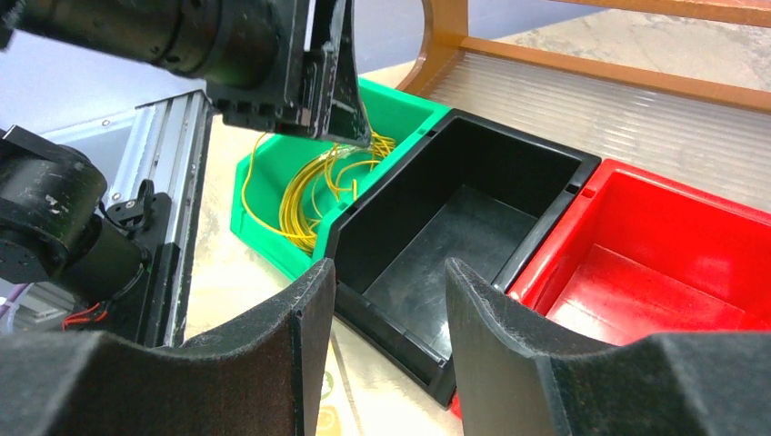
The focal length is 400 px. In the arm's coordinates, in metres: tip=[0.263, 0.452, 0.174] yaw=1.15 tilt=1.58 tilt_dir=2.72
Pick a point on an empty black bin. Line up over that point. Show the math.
Empty black bin: at (473, 226)
Where the gripper would land: (421, 365)
Offset right in the image ≈ 0.046 m
Offset up in the image ≈ 0.128 m
Image right, in the arm's axes = (cos(yaw), sin(yaw)) = (cos(1.15), sin(1.15)) = (0.408, 0.913)
Image up, in the arm's axes = (-sin(yaw), cos(yaw)) = (-0.913, 0.408)
Move = offset right × image right + offset up × image up = 0.046 × (0.408, 0.913) + 0.128 × (-0.913, 0.408) = (-0.098, 0.094) m
Target = tip + move = (0.263, 0.452) + (-0.098, 0.094) = (0.165, 0.546) m
Distance to move = √((-0.098)² + 0.094²) = 0.136 m
Lined up before the move (within 0.02 m)? 0.136 ≥ 0.02, so no
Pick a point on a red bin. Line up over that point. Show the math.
Red bin: at (655, 262)
Where the gripper would land: (421, 365)
Offset right in the image ≈ 0.163 m
Offset up in the image ≈ 0.066 m
Image right, in the arm's axes = (cos(yaw), sin(yaw)) = (cos(1.15), sin(1.15)) = (0.408, 0.913)
Image up, in the arm's axes = (-sin(yaw), cos(yaw)) = (-0.913, 0.408)
Move = offset right × image right + offset up × image up = 0.163 × (0.408, 0.913) + 0.066 × (-0.913, 0.408) = (0.006, 0.176) m
Target = tip + move = (0.263, 0.452) + (0.006, 0.176) = (0.269, 0.628) m
Distance to move = √(0.006² + 0.176²) = 0.176 m
Lined up before the move (within 0.02 m)? 0.176 ≥ 0.02, so no
